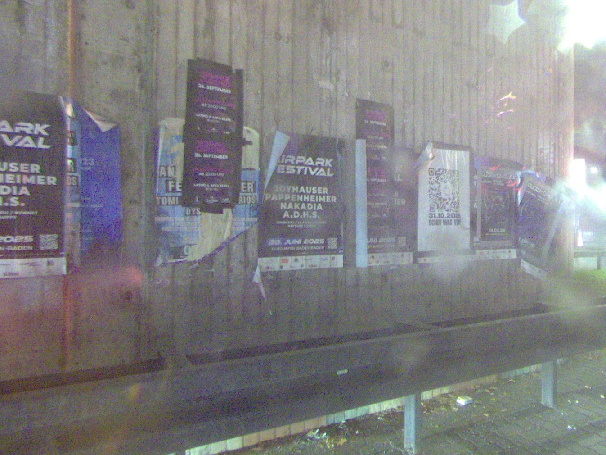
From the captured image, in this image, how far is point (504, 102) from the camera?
3.70m

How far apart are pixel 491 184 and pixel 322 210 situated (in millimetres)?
1689

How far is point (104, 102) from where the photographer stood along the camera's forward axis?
95.0 inches

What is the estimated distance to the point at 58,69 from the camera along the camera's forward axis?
2.33 meters

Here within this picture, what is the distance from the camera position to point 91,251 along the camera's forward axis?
7.89 ft

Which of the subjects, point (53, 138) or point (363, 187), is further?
point (363, 187)

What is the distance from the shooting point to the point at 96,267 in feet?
7.84

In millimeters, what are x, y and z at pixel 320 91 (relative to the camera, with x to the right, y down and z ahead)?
(118, -864, 2915)

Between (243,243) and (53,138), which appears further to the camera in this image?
(243,243)

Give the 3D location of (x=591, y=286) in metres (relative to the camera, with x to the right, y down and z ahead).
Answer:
(5.61, 1.10, 8.05)

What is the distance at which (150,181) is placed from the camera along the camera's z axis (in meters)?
2.51

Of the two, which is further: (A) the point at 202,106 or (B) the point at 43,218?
(A) the point at 202,106

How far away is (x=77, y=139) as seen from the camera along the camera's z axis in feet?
7.86

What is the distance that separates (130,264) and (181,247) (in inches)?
10.5

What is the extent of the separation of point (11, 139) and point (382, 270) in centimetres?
224

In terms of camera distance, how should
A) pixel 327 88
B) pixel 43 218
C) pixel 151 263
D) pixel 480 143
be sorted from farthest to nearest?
pixel 480 143 → pixel 327 88 → pixel 151 263 → pixel 43 218

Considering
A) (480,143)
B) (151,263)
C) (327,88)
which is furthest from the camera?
(480,143)

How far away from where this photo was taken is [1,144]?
2.23 metres

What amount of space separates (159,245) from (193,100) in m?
0.79

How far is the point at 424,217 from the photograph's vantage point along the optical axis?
331cm

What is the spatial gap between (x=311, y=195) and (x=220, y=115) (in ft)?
2.41

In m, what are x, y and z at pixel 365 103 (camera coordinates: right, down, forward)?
(0.45, -0.84, 3.08)

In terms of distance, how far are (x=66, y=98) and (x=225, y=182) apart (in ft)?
2.81
